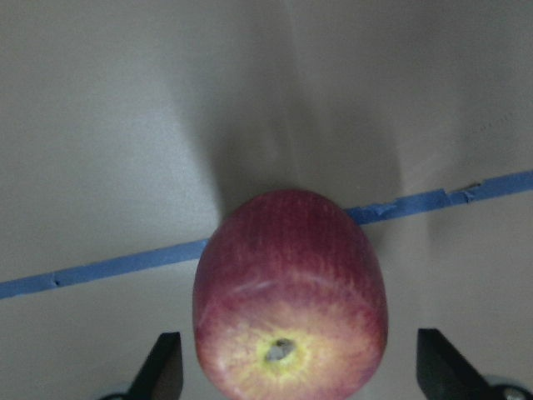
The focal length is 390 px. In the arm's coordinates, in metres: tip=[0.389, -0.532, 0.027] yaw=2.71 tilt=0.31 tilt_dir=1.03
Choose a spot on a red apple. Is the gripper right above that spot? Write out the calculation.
Red apple: pixel (291, 317)
Spot straight below the gripper: (294, 286)
Error right in the image ≈ -0.003 m
Error up in the image ≈ 0.037 m (measured parallel to the ground, though from here the point appears below the landing spot)
Image right, in the arm's axes = (cos(yaw), sin(yaw)) = (cos(2.71), sin(2.71)) = (-0.908, 0.418)
Image up, in the arm's axes = (-sin(yaw), cos(yaw)) = (-0.418, -0.908)
Move = error right · image right + error up · image up = -0.003 · (-0.908, 0.418) + 0.037 · (-0.418, -0.908) = (-0.013, -0.035) m
Goal = tip + move = (0.389, -0.532) + (-0.013, -0.035) = (0.376, -0.567) m
Distance to move = √((-0.013)² + (-0.035)²) = 0.037 m
Lined up (within 0.02 m)? 0.037 ≥ 0.02, so no
